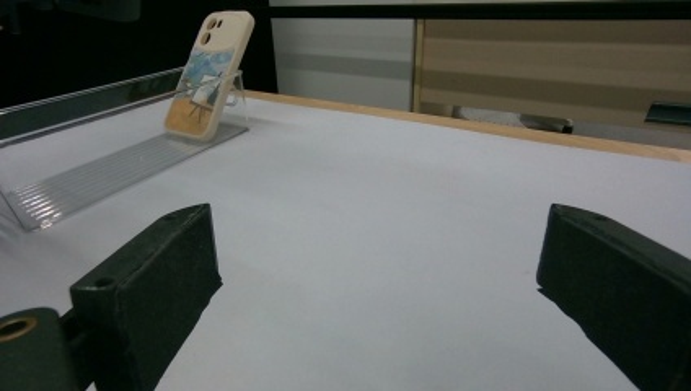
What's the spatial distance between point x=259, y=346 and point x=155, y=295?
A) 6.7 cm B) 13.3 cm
B
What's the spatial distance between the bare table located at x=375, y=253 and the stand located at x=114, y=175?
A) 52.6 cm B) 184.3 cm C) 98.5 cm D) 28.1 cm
D
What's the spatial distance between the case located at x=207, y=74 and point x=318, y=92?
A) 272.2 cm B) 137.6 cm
B
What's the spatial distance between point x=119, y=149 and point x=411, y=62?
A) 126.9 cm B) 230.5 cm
A
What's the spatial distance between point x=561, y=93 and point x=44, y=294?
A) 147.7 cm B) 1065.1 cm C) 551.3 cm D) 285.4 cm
A
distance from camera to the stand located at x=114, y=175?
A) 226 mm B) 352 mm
B
